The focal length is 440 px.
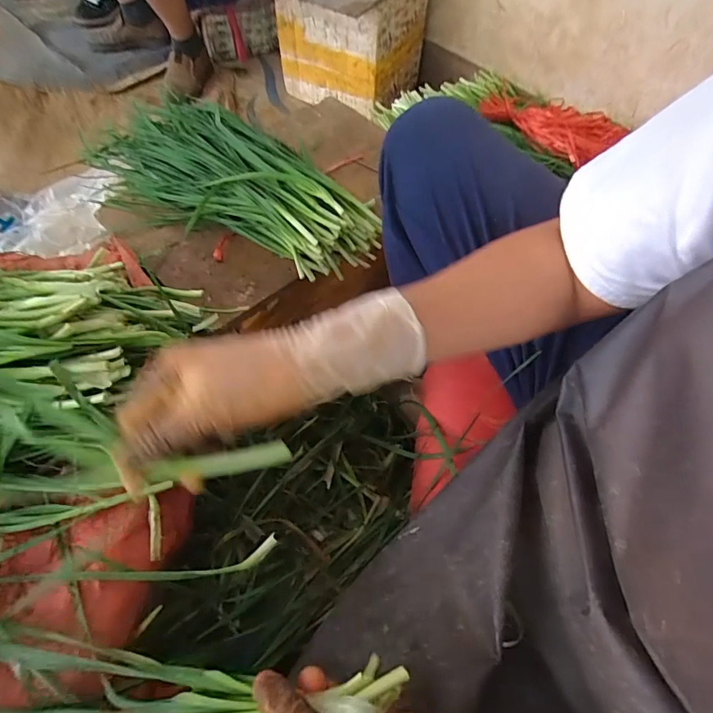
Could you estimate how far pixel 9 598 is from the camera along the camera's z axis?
1.189 feet

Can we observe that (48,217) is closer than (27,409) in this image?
No

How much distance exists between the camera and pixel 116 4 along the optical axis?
1.402m

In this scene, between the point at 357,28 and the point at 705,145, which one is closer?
the point at 705,145

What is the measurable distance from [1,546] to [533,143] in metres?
1.098

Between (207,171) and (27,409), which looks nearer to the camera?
(27,409)

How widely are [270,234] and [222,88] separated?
110.7cm

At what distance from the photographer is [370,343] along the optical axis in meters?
0.277

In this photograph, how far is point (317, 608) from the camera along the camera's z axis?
49.0 cm

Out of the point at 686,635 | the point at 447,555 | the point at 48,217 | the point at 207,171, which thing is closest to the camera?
the point at 686,635

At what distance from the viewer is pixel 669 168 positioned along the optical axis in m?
0.241

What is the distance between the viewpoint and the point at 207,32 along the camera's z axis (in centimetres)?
137.1

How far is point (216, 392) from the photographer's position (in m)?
0.249

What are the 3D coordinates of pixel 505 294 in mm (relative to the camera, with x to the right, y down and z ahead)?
(110, -45, 328)

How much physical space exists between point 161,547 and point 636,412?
37.7cm

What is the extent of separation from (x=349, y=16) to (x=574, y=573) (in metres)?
1.284

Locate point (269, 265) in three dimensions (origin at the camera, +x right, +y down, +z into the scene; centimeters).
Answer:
(-12.4, -13.1, 63.7)

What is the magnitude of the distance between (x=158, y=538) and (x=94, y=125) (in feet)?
4.453

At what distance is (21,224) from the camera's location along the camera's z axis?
0.933 meters

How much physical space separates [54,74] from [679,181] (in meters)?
1.729

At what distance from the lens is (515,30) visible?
117.9 cm

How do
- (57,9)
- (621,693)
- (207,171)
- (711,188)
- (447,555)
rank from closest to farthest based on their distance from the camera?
(711,188) < (621,693) < (447,555) < (207,171) < (57,9)

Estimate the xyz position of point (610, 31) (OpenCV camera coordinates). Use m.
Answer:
(0.581, -0.741, 1.014)
